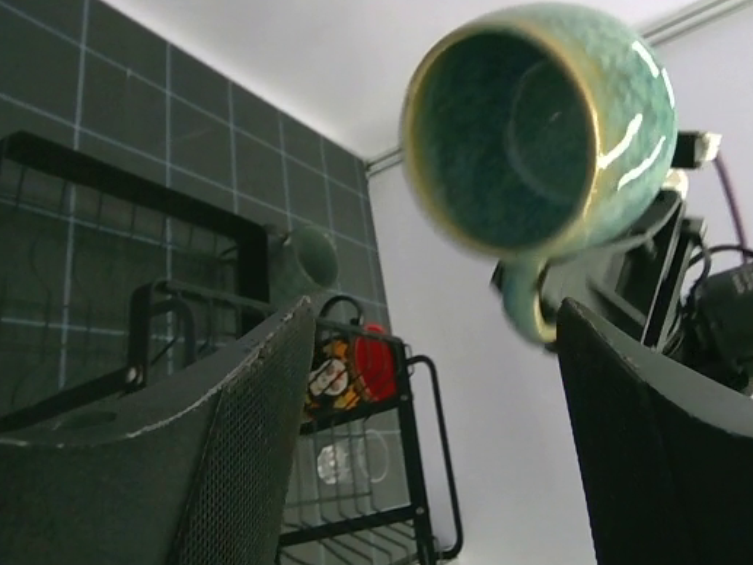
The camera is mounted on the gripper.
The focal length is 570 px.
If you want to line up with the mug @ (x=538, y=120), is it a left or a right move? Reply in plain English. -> Right!
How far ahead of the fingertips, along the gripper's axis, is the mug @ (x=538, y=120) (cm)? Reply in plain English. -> I'd say 12.8cm.
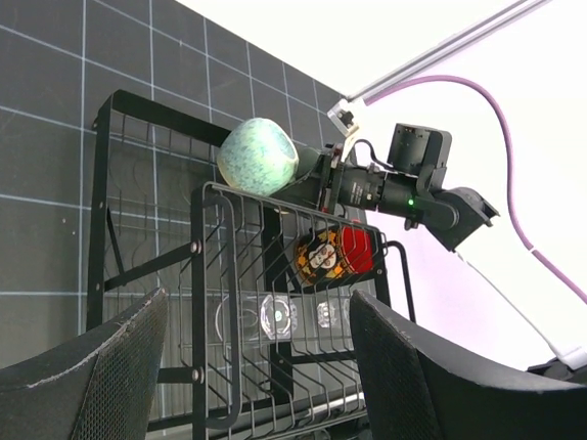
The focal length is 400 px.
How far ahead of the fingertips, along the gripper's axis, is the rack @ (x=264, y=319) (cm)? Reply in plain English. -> I'd say 18.0cm.
